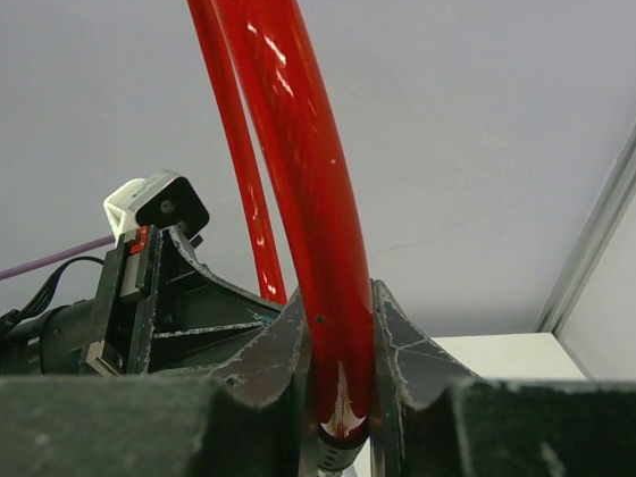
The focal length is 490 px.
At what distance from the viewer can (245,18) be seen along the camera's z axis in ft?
0.258

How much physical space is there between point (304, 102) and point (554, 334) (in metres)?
0.856

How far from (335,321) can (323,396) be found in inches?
0.75

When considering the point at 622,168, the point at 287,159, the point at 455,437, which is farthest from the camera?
the point at 622,168

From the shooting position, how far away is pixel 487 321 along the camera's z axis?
80.0 cm

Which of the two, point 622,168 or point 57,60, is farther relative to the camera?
point 622,168

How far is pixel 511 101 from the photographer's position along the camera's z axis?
582 mm

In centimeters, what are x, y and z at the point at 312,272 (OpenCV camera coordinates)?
(-0.1, 0.6, 9.5)

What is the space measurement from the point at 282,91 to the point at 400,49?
1.607ft

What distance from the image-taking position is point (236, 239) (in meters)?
0.629

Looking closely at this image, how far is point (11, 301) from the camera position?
625 millimetres

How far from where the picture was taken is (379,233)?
2.174 ft

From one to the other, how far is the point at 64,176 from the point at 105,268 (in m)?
0.353

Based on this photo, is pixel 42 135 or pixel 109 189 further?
pixel 109 189

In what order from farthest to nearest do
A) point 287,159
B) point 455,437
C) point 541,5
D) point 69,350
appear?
point 541,5, point 69,350, point 287,159, point 455,437

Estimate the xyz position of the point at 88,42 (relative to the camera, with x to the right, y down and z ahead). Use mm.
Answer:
(-218, -187, 478)

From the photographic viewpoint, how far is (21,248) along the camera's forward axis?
589 mm

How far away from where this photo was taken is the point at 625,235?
67.9cm

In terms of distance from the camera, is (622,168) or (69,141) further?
(622,168)

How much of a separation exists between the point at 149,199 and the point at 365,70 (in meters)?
0.328

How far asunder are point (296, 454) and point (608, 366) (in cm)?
79.6

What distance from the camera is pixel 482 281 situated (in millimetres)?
747

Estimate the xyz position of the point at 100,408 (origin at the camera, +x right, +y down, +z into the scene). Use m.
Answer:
(-0.015, 0.012, 0.035)
